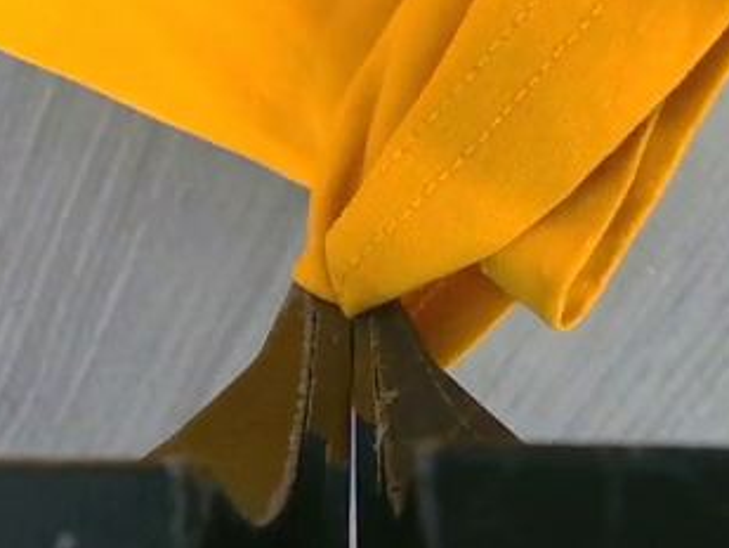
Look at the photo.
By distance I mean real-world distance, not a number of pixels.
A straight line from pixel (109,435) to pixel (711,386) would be 165 millimetres long.
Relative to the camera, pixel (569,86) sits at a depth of 120 millimetres.
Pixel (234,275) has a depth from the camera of 243 millimetres.
